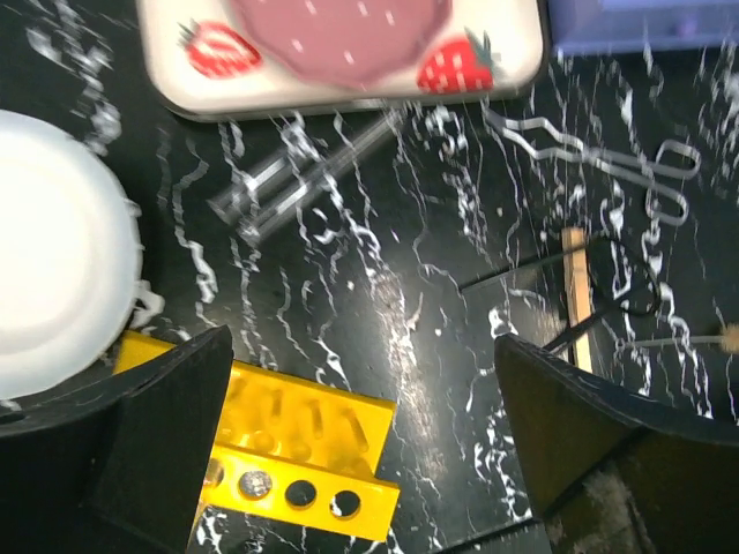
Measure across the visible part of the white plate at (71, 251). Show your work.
Actual size ≈ 17.5 cm
Edges: (70, 136), (70, 376)
Apparent size = 376 - 136 = 240 px
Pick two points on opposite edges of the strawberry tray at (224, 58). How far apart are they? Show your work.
Actual size ≈ 34.3 cm
Edges: (147, 60), (544, 60)
Apparent size = 544 - 147 = 397 px
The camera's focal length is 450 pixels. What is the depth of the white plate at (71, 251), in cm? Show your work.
Depth = focal length * actual size / apparent size = 450 * 17.5 / 240 = 32.8 cm
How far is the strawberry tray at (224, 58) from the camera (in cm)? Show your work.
Depth = focal length * actual size / apparent size = 450 * 34.3 / 397 = 38.9 cm
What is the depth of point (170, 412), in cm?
10.1
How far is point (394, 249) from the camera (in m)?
0.40
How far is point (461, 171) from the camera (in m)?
0.41
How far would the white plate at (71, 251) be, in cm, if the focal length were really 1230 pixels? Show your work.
Depth = focal length * actual size / apparent size = 1230 * 17.5 / 240 = 89.7 cm
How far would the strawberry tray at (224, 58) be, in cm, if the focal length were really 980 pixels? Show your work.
Depth = focal length * actual size / apparent size = 980 * 34.3 / 397 = 84.7 cm
